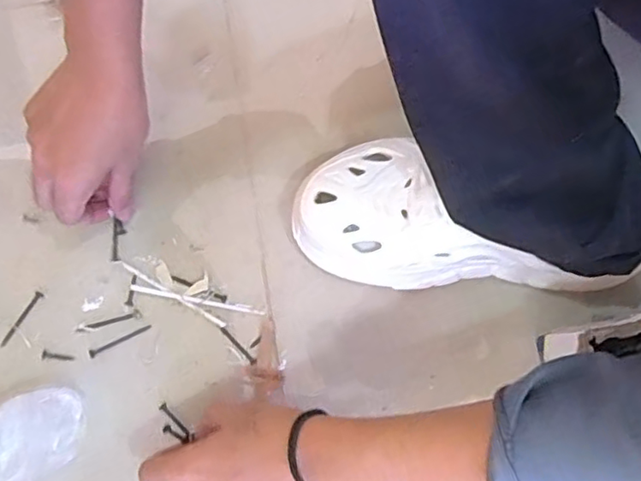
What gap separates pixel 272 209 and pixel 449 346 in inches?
7.08

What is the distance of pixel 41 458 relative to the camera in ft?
1.395

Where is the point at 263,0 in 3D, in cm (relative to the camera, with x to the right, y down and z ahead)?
(-5.0, -21.1, 53.6)

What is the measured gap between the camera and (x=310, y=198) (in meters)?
0.444

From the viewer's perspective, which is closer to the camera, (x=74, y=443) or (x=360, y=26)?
(x=74, y=443)

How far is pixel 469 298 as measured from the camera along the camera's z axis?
472 mm

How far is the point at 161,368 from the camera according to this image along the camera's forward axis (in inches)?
18.55

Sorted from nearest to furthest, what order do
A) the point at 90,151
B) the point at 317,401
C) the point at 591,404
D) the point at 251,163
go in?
1. the point at 591,404
2. the point at 90,151
3. the point at 317,401
4. the point at 251,163

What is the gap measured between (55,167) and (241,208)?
0.463 ft

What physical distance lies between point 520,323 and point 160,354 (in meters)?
0.281

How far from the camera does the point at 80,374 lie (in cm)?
46.9

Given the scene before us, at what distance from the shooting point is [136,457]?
0.456 metres

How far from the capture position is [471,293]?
473 mm

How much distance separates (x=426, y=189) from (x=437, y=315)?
0.364ft

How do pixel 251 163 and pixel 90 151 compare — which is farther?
pixel 251 163

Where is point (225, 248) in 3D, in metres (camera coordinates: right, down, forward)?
(-0.076, 0.007, 0.489)

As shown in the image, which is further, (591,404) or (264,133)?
(264,133)

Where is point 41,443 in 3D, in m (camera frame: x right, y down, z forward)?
(-0.191, 0.140, 0.428)

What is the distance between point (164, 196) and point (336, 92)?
0.166 m

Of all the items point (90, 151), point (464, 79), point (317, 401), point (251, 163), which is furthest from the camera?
point (251, 163)

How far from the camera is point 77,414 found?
43.6cm

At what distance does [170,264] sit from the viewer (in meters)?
0.485

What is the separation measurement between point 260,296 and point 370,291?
3.42 inches
